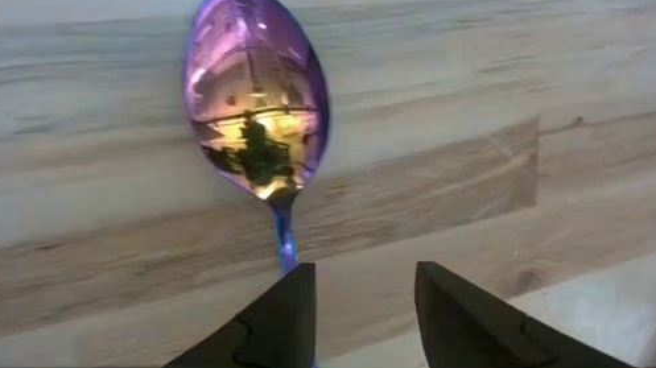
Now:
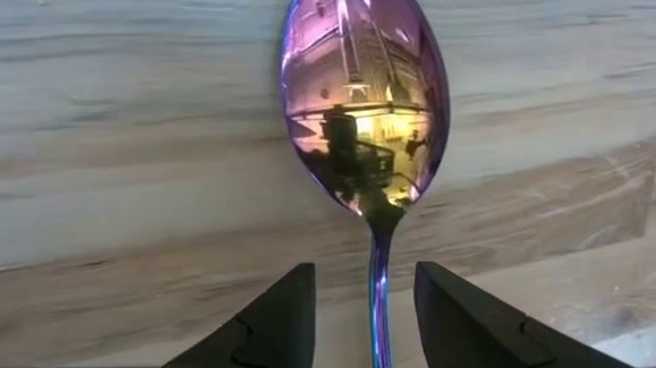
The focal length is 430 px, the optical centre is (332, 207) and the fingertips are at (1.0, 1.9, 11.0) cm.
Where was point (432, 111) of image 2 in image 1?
[319, 109]
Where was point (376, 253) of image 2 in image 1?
[279, 228]
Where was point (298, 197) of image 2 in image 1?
[215, 185]
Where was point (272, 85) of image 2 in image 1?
[181, 96]
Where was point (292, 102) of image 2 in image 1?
[203, 109]
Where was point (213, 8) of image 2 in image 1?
[132, 38]
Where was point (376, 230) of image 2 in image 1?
[276, 208]
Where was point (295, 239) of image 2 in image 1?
[217, 220]
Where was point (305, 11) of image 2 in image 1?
[207, 35]
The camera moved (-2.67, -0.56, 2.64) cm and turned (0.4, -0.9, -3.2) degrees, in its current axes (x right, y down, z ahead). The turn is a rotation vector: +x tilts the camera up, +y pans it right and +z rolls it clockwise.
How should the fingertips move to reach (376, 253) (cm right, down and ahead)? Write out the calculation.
Match in image 1: (279, 228)
Lens distortion: small
With the camera's turn undone = (279, 228) rotated by (-0.4, 0.9, 3.2) degrees = (285, 228)
Disparity in x = 285 - 376 = -91 px
Pixels from centre = 285 - 332 = -47 px
Depth = (focal length × move right - pixels from centre × move ahead) / disparity = (430 × (-2.67) - (-47) × 2.64) / (-91) = (-1148.1 - (-124.08)) / (-91) = -1024.02 / (-91) = 11.3 cm
Right of the camera = (x - centre x) × depth / focal length = (376 - 332) × 11.3 / 430 = 1.2 cm
Down from the camera = (y - centre y) × depth / focal length = (253 - 207) × 11.3 / 430 = 1.2 cm
From the fingertips = (right, down, depth) - fingertips = (1.2, 1.2, 11.3) - (1.0, 1.9, 11.0) = (0.2, -0.7, 0.3) cm
Between the fingers? maybe
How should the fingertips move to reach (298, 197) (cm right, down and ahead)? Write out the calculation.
Match in image 1: (215, 185)
Lens distortion: small
With the camera's turn undone = (215, 185) rotated by (-0.4, 0.9, 3.2) degrees = (224, 182)
Disparity in x = 224 - 298 = -74 px
Pixels from centre = 224 - 332 = -108 px
Depth = (focal length × move right - pixels from centre × move ahead) / disparity = (430 × (-2.67) - (-108) × 2.64) / (-74) = (-1148.1 - (-285.12)) / (-74) = -862.98 / (-74) = 11.7 cm
Right of the camera = (x - centre x) × depth / focal length = (298 - 332) × 11.7 / 430 = -0.9 cm
Down from the camera = (y - centre y) × depth / focal length = (197 - 207) × 11.7 / 430 = -0.3 cm
From the fingertips = (right, down, depth) - fingertips = (-0.9, -0.3, 11.7) - (1.0, 1.9, 11.0) = (-1.9, -2.2, 0.7) cm
Between the fingers? no
